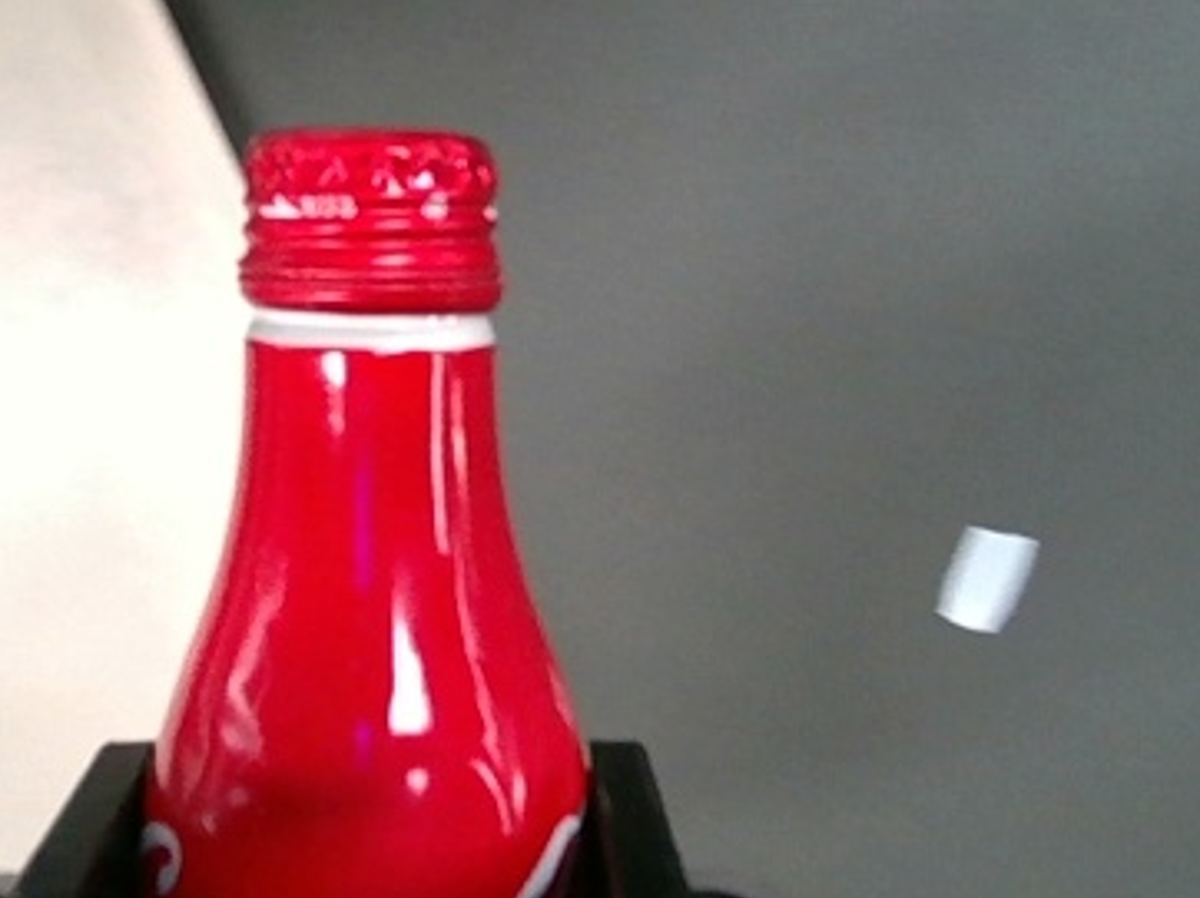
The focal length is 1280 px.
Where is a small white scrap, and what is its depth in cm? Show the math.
Position in the image: (982, 574)
Edges: (969, 631), (1002, 530)
Size in pixels = sqrt((1002 - 969)**2 + (631 - 530)**2) = 106 px
Actual size ~ 3.1 cm
Distance = focal length * actual size / size in pixels = 1280 * 3.1 / 106 = 37.4 cm
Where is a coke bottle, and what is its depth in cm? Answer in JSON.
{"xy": [366, 727], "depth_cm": 12.4}
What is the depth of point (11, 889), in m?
0.11
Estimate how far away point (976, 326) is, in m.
0.35
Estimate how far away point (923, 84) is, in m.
0.34
